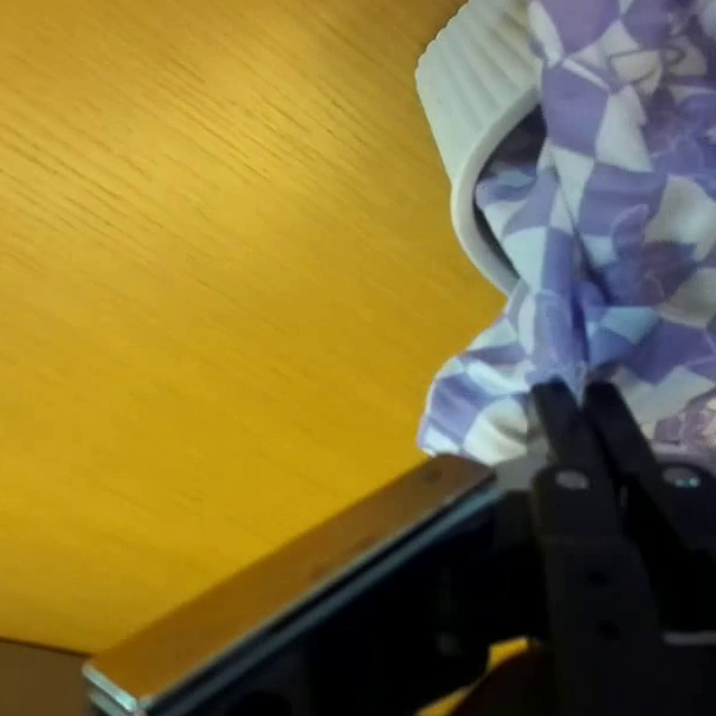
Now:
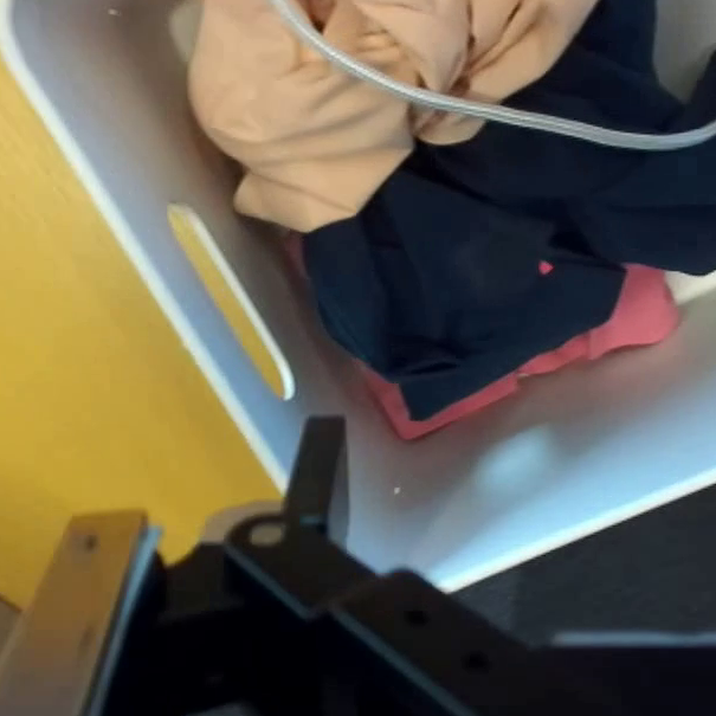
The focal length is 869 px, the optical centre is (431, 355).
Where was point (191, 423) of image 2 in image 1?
hidden
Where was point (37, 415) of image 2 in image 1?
hidden
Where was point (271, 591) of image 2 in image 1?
on the gripper
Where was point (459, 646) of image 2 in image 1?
on the gripper
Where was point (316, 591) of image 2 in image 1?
on the gripper
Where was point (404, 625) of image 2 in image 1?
on the gripper
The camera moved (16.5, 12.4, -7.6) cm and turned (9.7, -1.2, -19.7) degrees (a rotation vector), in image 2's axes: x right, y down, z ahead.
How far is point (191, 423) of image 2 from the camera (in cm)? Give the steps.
Same point in image 1: hidden, so can't triangulate
Depth by eye ≈ 52.8 cm
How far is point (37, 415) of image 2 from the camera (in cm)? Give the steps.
Same point in image 1: hidden, so can't triangulate
Depth by eye ≈ 53.0 cm
